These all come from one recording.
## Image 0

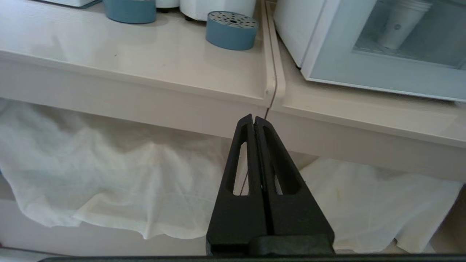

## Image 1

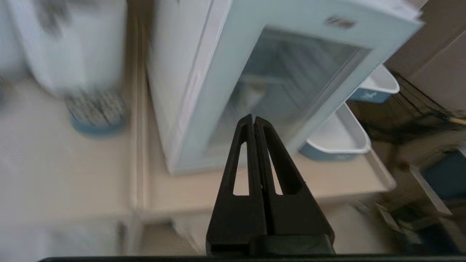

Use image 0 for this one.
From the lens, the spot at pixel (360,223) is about 720 mm away.
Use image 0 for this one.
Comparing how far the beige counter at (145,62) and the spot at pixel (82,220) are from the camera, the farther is the spot at pixel (82,220).
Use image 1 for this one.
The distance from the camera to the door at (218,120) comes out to 450 mm.
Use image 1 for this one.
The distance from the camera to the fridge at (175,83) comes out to 467 mm.
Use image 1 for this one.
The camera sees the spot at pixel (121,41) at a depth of 568 mm.
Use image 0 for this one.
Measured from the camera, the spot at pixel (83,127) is 661 mm away.
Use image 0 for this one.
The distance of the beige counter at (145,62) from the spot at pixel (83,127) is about 373 mm.
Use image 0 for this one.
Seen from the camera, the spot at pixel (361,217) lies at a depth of 713 mm.
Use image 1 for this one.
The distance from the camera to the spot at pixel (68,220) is 444 mm.
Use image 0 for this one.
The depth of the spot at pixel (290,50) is 538 mm.
